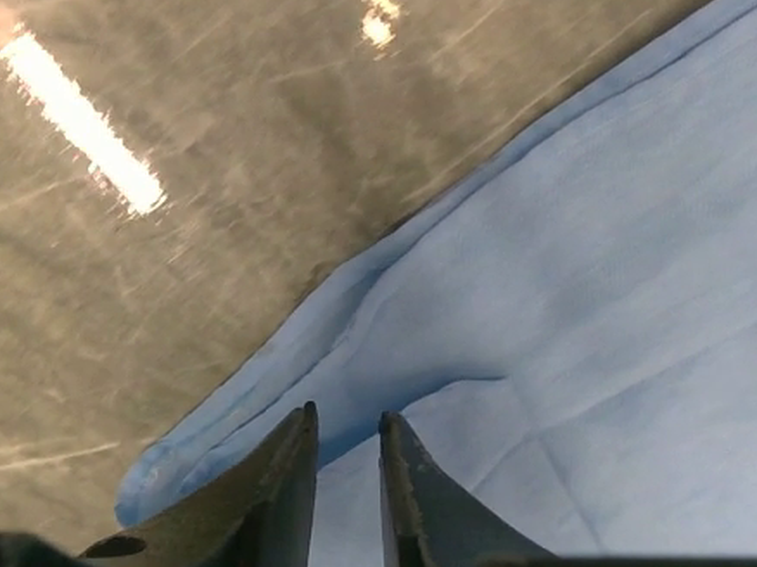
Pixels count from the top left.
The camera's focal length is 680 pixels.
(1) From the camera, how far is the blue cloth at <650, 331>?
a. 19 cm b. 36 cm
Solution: a.
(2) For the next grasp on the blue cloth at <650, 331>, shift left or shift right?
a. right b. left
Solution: a.
